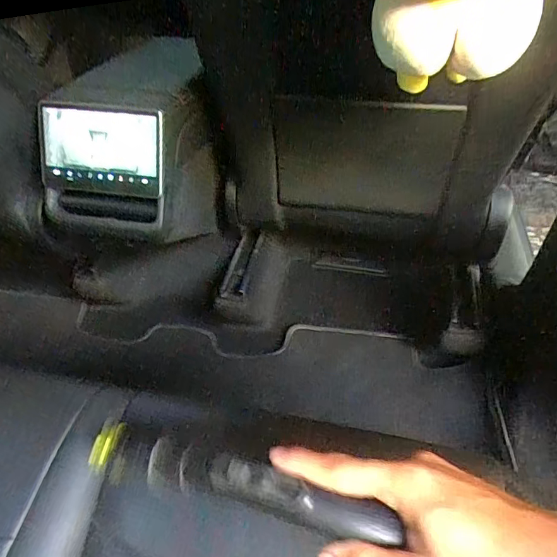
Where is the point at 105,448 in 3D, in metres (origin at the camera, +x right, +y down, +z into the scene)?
(-0.153, 0.150, 0.417)

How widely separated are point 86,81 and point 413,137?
50.1cm

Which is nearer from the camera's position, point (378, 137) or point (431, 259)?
point (378, 137)

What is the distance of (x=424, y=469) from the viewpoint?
26.2cm

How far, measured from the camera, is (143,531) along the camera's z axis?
1.402ft

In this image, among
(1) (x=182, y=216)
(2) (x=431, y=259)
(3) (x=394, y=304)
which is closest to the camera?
(1) (x=182, y=216)

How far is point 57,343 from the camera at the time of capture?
102.8 centimetres

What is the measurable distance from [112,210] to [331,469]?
22.27 inches

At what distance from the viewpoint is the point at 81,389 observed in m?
0.510

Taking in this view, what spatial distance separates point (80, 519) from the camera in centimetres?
43.1

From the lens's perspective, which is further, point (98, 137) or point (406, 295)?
point (406, 295)

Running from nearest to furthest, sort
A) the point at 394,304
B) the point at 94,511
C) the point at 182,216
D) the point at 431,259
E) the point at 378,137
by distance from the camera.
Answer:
the point at 94,511 → the point at 378,137 → the point at 182,216 → the point at 431,259 → the point at 394,304

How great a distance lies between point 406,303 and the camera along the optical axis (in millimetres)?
1034

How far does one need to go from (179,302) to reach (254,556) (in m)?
0.617

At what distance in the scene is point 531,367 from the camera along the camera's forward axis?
30.58 inches

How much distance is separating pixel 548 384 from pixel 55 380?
72.8cm

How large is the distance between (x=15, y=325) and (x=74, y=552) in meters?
0.720

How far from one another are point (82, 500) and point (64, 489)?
0.021m

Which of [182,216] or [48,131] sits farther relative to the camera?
[182,216]

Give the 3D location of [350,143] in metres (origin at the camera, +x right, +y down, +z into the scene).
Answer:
(0.101, -0.191, 0.663)

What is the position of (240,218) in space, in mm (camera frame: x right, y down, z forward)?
(-73, -113, 896)

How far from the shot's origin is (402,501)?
25.7 cm

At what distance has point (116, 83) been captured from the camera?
730 mm
